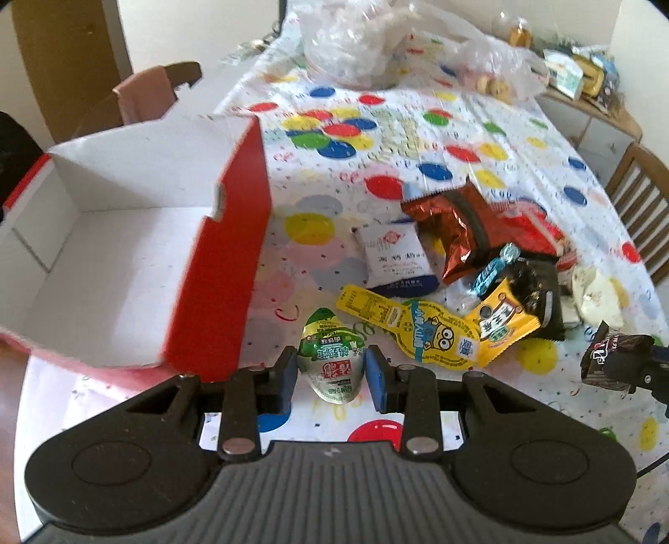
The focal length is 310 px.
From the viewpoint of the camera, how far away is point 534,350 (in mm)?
216

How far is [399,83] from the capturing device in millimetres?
487

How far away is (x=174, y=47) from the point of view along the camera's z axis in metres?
0.719

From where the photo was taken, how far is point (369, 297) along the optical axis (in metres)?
0.231

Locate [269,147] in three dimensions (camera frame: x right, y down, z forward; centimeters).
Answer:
(-7.6, -15.9, 35.5)

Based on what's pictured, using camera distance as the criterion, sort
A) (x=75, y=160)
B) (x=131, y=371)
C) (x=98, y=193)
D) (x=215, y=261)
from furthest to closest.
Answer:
(x=98, y=193)
(x=75, y=160)
(x=215, y=261)
(x=131, y=371)

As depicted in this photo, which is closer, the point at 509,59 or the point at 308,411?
the point at 308,411

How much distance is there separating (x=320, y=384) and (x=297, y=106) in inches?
16.58

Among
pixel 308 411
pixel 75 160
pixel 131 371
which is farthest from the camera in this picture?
pixel 75 160

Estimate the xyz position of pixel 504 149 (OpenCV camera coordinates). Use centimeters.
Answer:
(25.2, -18.8, 37.9)

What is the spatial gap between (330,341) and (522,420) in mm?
89

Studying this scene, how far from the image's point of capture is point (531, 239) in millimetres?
248

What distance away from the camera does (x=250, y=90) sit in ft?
1.469

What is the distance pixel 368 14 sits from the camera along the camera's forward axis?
0.369 m

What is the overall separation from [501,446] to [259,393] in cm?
7.0

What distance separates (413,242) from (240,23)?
91.3 centimetres

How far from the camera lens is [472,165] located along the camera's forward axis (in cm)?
34.9

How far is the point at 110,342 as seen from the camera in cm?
21.0

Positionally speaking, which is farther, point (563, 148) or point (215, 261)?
point (563, 148)

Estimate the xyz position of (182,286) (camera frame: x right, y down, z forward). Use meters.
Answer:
(-0.066, 0.004, 0.128)

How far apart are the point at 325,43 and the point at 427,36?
0.473m

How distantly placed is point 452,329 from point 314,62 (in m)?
0.482

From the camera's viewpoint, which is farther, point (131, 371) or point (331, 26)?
point (331, 26)
